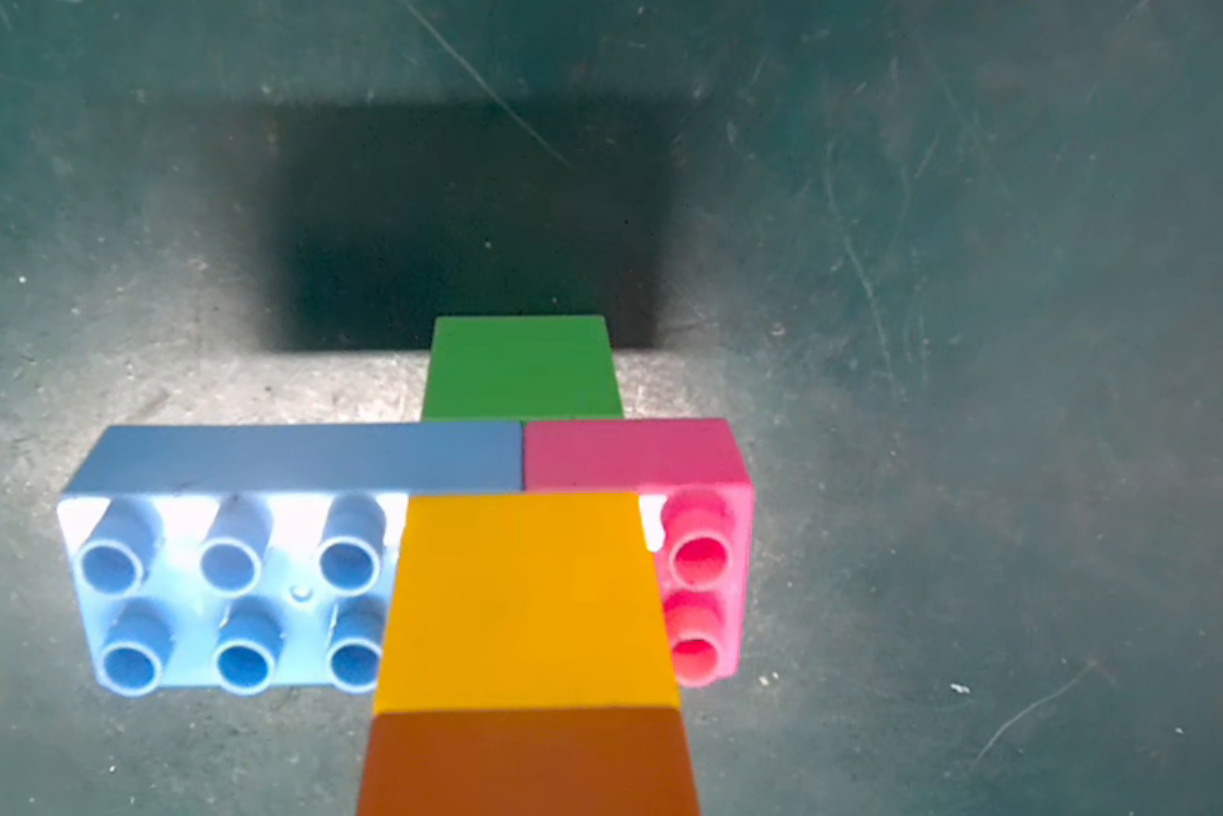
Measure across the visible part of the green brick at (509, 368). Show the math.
Physical size ≈ 3.1 cm
Opposite edges: (429, 369), (614, 367)
Size in pixels = √((614 − 429)² + (369 − 367)²) = 185 px
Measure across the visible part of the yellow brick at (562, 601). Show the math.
Physical size ≈ 3.0 cm
Opposite edges: (392, 605), (658, 600)
Size in pixels = √((658 − 392)² + (605 − 600)²) = 266 px
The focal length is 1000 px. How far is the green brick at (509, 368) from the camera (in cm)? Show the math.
Distance from the camera = focal length × physical size / size in pixels = 1000 × 3.1 / 185 = 16.8 cm
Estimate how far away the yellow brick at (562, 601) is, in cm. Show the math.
Distance from the camera = focal length × physical size / size in pixels = 1000 × 3.0 / 266 = 11.3 cm
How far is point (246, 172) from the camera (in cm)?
18.0
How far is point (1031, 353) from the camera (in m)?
0.193
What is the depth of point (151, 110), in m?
0.176
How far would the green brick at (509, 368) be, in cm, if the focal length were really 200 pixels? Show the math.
Distance from the camera = focal length × physical size / size in pixels = 200 × 3.1 / 185 = 3.4 cm
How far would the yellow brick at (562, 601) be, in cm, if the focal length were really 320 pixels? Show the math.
Distance from the camera = focal length × physical size / size in pixels = 320 × 3.0 / 266 = 3.6 cm
